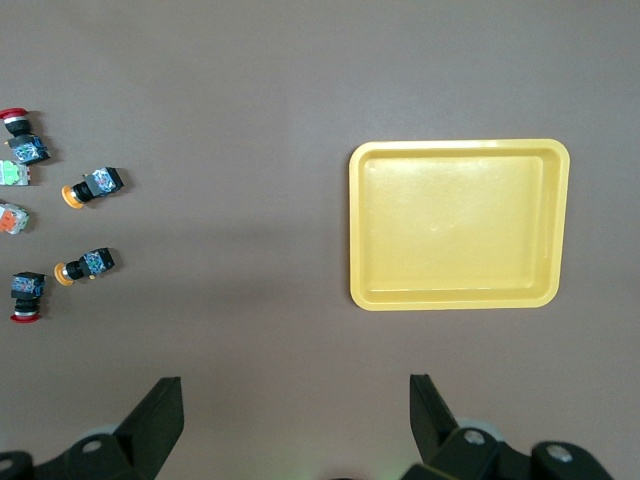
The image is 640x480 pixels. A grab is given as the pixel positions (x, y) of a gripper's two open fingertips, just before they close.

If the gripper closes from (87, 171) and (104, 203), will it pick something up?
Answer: Yes

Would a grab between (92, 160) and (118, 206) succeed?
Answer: Yes

